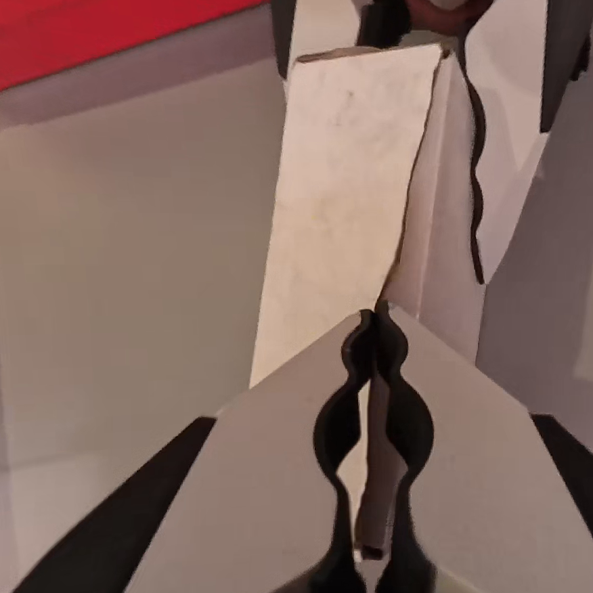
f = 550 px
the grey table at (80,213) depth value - 38.4 centimeters
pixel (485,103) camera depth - 18.5 centimeters
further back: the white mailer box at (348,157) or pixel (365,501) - the white mailer box at (348,157)
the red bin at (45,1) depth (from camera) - 32.5 centimeters
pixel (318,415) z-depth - 9.5 centimeters
